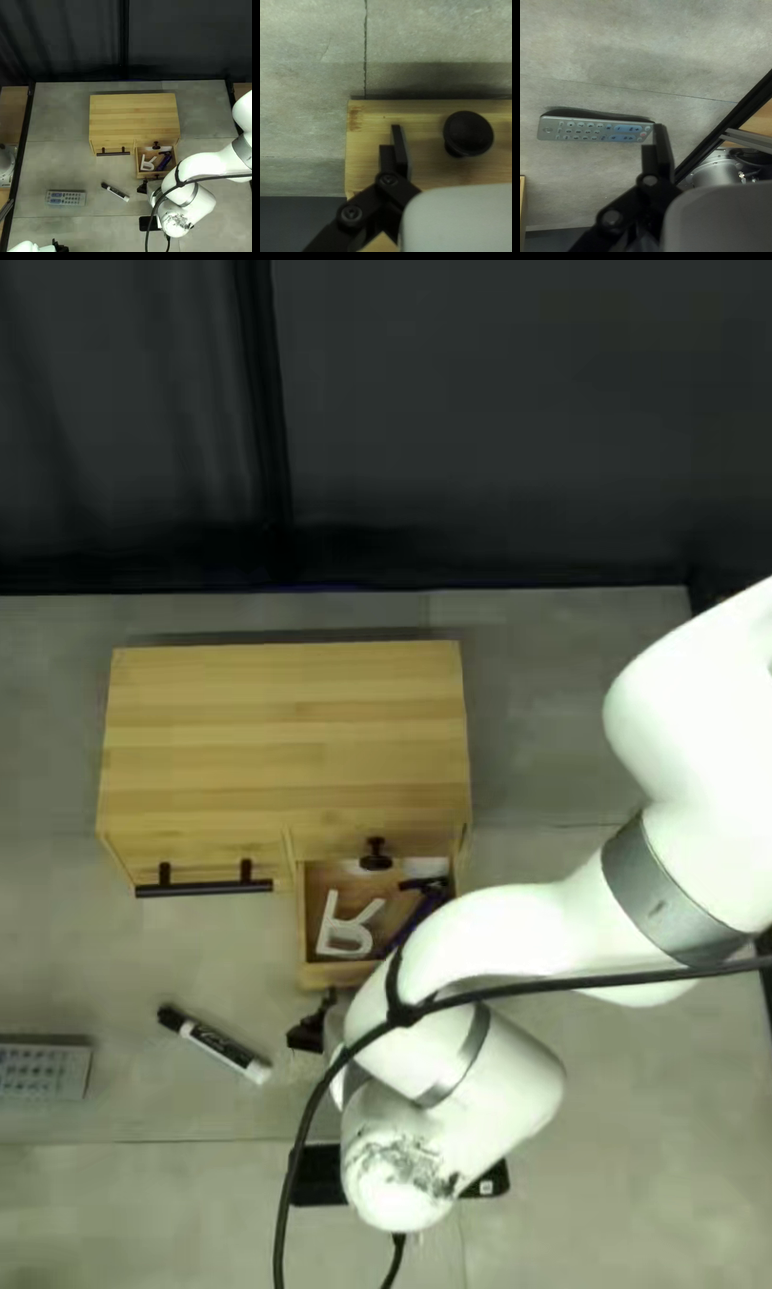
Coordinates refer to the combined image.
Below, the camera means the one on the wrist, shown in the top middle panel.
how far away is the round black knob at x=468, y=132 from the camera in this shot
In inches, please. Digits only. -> 6.4
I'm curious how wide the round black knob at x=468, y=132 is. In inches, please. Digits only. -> 1.3
